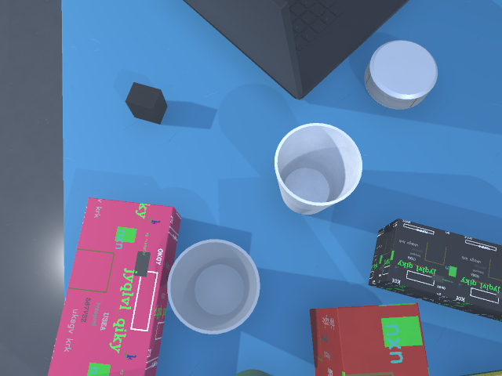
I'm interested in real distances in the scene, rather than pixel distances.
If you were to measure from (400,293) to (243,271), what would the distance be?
180 millimetres

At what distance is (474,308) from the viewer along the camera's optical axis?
428 millimetres

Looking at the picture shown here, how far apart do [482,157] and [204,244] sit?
36.7 cm

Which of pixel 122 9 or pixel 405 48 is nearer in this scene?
pixel 405 48

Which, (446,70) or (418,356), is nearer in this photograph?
(418,356)

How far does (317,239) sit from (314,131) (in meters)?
0.13

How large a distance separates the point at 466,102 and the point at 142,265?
45.3cm

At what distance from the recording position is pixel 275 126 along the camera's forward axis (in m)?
0.54

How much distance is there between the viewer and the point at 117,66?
1.843 feet

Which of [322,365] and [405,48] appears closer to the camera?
[322,365]

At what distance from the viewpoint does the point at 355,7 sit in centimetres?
57.5

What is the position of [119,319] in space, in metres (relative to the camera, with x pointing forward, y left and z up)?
(0.419, 0.132, -0.132)

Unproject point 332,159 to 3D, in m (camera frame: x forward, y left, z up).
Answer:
(0.475, -0.092, 0.033)

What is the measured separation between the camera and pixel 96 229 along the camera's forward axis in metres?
0.44

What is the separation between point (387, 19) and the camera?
0.58m

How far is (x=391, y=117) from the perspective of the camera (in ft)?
1.77

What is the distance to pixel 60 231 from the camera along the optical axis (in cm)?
132.9

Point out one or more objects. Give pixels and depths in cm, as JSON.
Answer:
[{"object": "cup", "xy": [213, 287], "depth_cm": 47.6}]
